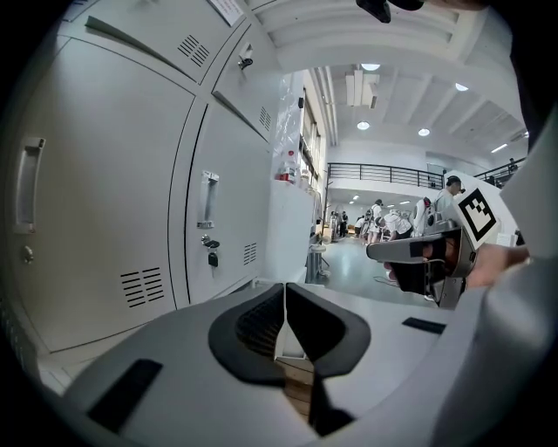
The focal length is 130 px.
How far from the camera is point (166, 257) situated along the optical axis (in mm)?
183

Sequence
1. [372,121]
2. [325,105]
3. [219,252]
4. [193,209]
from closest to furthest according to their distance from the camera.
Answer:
[193,209], [219,252], [325,105], [372,121]

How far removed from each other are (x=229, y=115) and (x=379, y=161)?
6595 mm

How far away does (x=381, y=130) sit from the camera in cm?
405.8

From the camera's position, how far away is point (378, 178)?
4802 mm

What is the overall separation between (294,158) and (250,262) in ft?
2.028

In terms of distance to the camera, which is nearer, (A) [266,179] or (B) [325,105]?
(A) [266,179]

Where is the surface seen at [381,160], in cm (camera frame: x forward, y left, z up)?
(455.1, -432.6, 266.1)

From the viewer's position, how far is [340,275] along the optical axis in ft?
6.227

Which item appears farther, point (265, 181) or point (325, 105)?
point (325, 105)

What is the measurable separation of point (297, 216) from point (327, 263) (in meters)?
1.973

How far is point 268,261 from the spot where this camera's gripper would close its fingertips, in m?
0.412

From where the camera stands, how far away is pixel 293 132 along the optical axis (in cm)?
76.9

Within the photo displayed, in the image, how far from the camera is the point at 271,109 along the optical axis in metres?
0.402

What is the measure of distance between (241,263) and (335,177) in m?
6.032

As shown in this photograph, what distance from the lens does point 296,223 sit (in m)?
0.650

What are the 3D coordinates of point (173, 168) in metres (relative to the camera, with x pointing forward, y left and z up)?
(0.177, 0.178, 0.089)

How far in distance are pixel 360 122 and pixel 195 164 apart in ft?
20.989

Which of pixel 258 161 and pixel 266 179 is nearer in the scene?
pixel 258 161

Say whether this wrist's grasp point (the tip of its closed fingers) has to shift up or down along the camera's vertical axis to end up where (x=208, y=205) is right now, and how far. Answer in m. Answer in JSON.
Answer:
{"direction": "up", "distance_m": 0.087}

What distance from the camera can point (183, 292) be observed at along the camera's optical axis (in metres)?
0.211

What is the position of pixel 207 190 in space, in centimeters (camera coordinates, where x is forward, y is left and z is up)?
(23.6, 14.4, 6.2)

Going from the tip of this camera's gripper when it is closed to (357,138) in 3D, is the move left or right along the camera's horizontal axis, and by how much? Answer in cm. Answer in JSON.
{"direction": "right", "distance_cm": 329.8}

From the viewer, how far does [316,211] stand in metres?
2.488

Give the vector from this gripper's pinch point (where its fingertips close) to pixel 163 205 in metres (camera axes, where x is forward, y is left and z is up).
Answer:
(0.062, 0.197, 0.080)

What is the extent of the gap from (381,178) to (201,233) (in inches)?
263.05

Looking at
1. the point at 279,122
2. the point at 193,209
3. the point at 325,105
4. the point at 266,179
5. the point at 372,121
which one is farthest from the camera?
the point at 372,121
